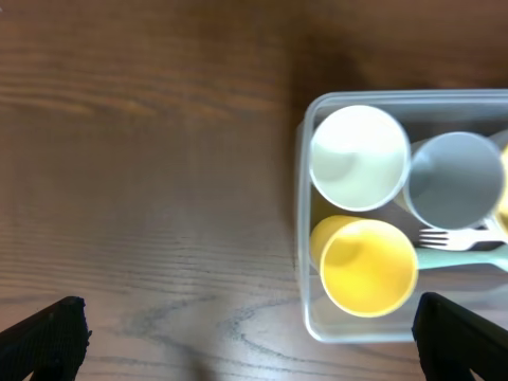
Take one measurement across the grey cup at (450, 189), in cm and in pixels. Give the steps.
Real size ≈ 7.8 cm
Endpoints: (438, 228), (469, 133)
Apparent size = √((469 − 438)² + (228 − 133)²) = 100 px
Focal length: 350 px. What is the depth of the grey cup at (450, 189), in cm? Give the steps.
Depth = focal length × real size ÷ apparent size = 350 × 7.8 ÷ 100 = 27.3 cm
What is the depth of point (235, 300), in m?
0.355
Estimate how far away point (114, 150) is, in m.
0.334
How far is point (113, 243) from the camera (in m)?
0.344
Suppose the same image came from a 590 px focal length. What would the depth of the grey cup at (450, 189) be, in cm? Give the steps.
Depth = focal length × real size ÷ apparent size = 590 × 7.8 ÷ 100 = 46.0 cm
